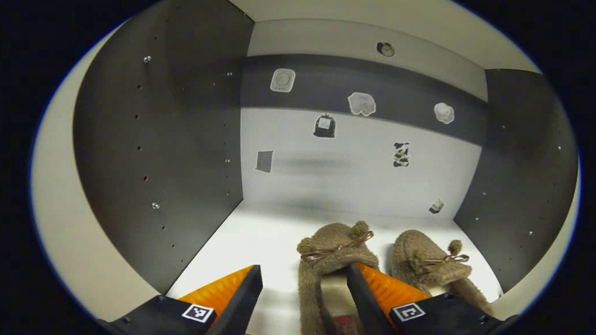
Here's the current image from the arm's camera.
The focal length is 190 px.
Between point <227, 293> and point <421, 131>, the more distant from the lens is point <421, 131>.
The camera sees point <198, 237> at a depth of 21 cm.
The z-distance from the camera to point <412, 98> is 26 cm.
